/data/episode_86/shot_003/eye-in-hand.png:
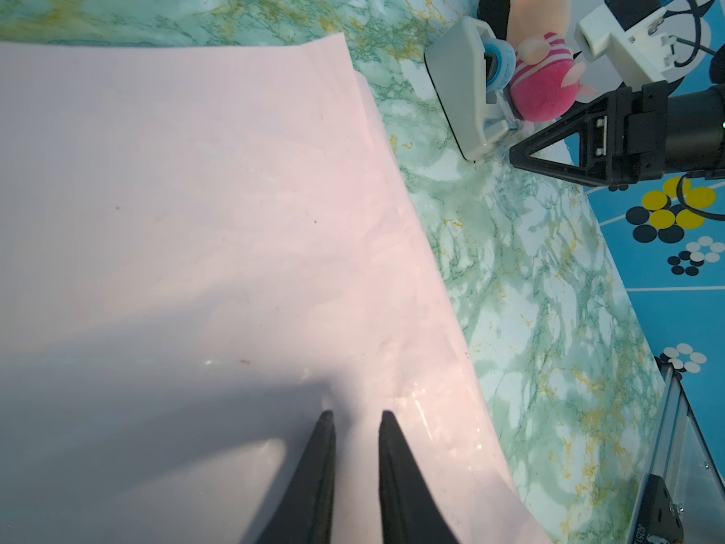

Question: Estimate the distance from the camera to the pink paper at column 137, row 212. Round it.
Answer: 9 centimeters

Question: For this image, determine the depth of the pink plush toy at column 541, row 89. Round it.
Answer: 35 centimeters

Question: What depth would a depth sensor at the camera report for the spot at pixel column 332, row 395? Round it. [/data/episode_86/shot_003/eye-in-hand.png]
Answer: 10 centimeters

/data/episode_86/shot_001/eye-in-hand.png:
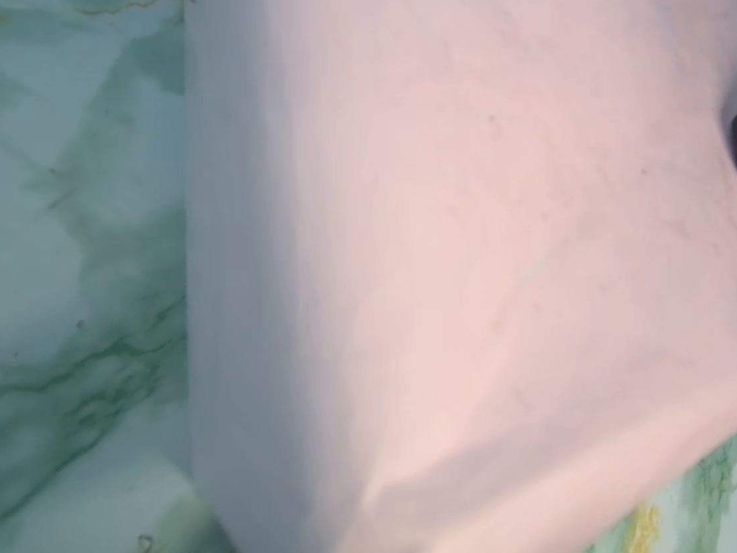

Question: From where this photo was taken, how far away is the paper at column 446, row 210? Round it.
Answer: 5 centimeters

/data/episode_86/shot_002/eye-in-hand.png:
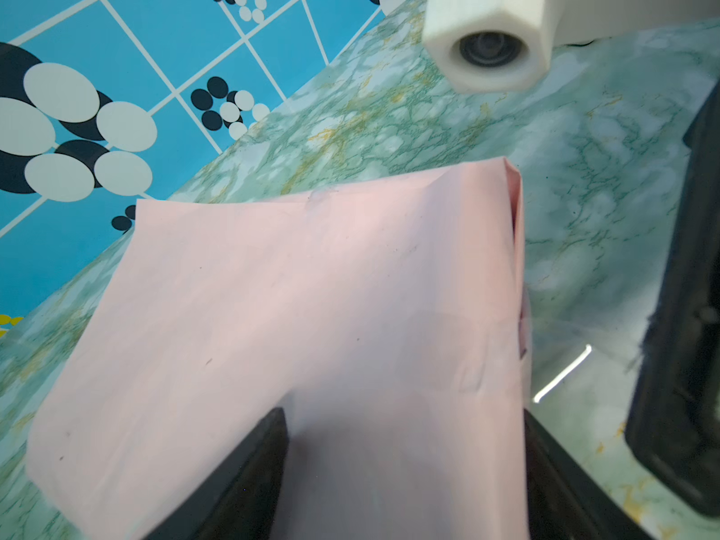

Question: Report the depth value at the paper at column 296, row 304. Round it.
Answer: 13 centimeters

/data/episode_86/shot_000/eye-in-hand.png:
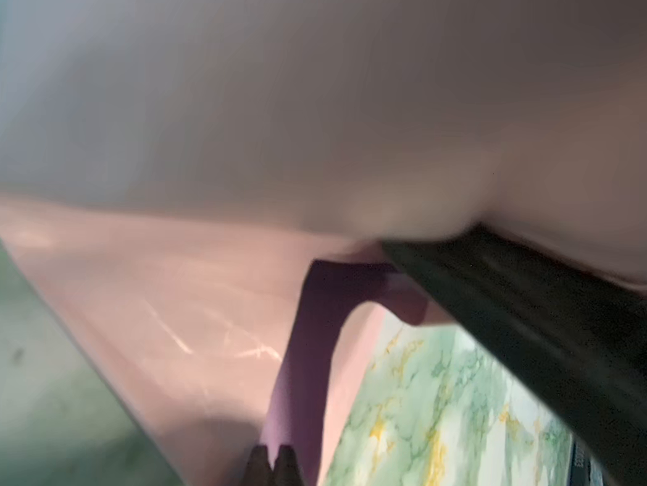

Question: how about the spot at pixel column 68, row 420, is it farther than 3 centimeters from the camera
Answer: yes

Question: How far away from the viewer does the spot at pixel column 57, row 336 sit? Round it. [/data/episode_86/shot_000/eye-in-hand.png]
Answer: 7 centimeters

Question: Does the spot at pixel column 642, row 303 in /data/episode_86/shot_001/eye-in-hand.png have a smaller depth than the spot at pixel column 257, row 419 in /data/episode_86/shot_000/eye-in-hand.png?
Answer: yes

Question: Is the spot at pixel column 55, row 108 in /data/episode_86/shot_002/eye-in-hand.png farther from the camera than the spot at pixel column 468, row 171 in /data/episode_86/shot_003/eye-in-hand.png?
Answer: yes

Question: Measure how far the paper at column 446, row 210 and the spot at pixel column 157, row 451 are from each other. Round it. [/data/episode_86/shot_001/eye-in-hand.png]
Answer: 9 centimeters

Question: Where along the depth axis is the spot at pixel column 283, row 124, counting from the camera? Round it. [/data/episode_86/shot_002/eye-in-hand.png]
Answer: 38 centimeters

